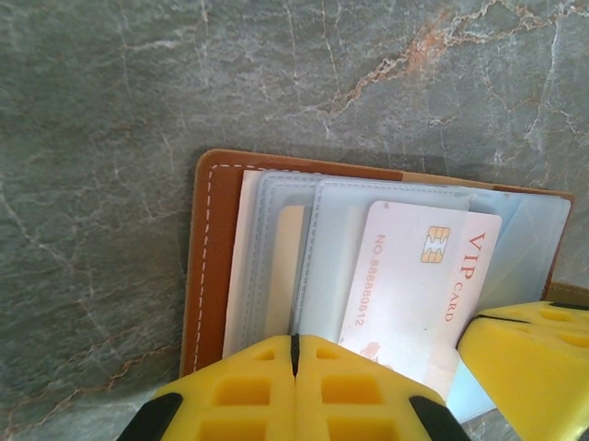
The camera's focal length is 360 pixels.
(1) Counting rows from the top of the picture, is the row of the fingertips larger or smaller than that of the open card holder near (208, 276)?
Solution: The row number is larger for the fingertips.
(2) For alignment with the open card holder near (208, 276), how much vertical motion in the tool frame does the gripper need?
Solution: 24mm up.
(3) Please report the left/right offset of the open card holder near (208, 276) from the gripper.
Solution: Looks like 20mm to the left.
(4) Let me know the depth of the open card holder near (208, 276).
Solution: Around 84mm.
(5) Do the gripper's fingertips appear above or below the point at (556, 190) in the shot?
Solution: The gripper's fingertips appear below the point at (556, 190) in the shot.
